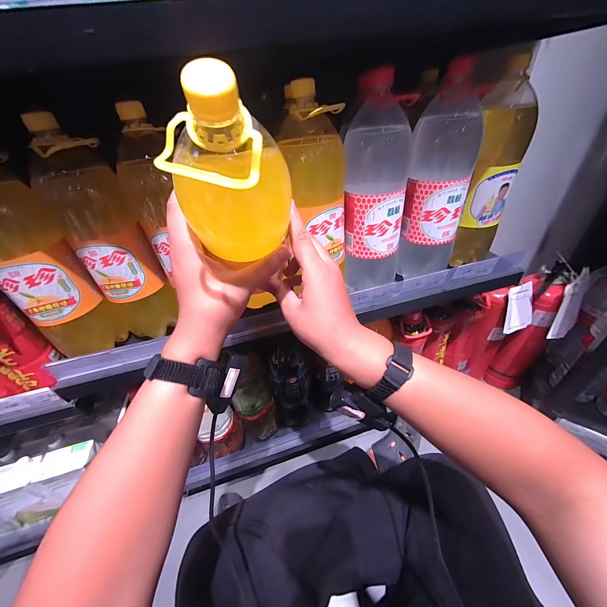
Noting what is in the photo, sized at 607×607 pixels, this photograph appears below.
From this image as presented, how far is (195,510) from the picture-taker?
2.526 ft

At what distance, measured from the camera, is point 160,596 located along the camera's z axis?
1.915 ft

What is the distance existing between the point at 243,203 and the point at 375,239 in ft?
0.880

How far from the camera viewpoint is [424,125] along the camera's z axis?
14.96 inches

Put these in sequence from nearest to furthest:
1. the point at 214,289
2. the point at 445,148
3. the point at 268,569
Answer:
the point at 214,289, the point at 445,148, the point at 268,569

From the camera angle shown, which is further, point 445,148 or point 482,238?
point 482,238

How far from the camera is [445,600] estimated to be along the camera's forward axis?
0.409 m

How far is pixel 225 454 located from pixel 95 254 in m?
0.595

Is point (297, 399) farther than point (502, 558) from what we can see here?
Yes

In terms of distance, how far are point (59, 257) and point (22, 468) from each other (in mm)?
528

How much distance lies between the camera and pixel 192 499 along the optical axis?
0.788 metres

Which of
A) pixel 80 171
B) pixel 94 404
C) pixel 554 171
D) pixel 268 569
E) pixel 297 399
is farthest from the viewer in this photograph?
pixel 554 171

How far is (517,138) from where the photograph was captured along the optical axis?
0.424 m

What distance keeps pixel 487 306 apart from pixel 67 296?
0.883 meters

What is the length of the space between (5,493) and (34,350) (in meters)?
0.389

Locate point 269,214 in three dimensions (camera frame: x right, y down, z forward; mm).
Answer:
(-31, -80, 232)

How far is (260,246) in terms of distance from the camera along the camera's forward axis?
26.2 cm

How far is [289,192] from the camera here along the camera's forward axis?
241 millimetres

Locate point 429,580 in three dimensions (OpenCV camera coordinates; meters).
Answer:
(0.213, 0.466, 0.433)

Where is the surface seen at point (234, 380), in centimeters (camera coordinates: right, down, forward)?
(-8.2, 9.2, 30.8)

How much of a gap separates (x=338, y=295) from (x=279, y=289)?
0.254 ft

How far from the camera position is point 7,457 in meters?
0.573
